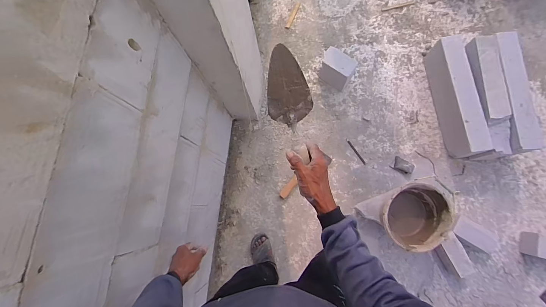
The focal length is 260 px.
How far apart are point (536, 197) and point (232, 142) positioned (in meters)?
1.68

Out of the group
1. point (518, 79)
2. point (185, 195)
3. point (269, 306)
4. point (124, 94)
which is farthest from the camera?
point (518, 79)

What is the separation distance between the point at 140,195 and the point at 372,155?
1207mm

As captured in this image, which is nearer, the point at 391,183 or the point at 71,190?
the point at 71,190

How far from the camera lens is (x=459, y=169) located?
1.45 m

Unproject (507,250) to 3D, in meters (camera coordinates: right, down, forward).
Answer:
(1.213, 0.502, 1.360)

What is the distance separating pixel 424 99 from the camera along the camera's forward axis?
1.54m

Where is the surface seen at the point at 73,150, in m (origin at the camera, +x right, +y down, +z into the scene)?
(-0.354, -0.006, 0.467)

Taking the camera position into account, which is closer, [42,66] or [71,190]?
[42,66]

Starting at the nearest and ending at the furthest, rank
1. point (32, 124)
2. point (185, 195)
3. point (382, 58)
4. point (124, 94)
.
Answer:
point (32, 124) < point (124, 94) < point (185, 195) < point (382, 58)

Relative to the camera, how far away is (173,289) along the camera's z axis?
523 mm

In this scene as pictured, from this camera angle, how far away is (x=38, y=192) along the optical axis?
0.41 meters

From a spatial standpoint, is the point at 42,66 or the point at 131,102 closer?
the point at 42,66

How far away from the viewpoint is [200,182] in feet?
3.60

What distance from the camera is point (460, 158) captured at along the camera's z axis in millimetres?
1429

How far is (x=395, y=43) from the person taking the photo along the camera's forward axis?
64.39 inches

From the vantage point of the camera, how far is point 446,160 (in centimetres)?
145.5

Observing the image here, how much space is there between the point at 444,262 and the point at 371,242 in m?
0.36

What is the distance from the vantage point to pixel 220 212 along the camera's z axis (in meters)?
1.48

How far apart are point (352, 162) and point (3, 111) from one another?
139.7 centimetres

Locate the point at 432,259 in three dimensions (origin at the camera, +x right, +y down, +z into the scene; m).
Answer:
(0.831, 0.554, 1.369)

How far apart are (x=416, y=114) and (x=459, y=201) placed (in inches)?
20.46

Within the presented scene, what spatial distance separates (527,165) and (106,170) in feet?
6.41
